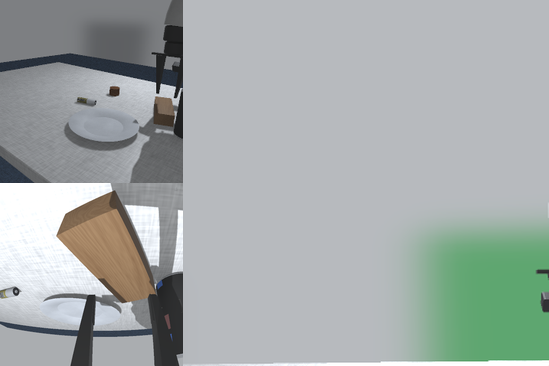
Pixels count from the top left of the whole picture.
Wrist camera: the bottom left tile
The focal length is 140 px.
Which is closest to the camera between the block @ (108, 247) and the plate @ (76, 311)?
block

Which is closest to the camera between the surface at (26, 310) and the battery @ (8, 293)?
battery @ (8, 293)

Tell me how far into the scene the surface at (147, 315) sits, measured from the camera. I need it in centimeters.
35.0

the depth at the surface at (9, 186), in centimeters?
10.4

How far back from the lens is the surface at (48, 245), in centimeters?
16.7

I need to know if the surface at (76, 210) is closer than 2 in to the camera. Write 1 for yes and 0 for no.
0

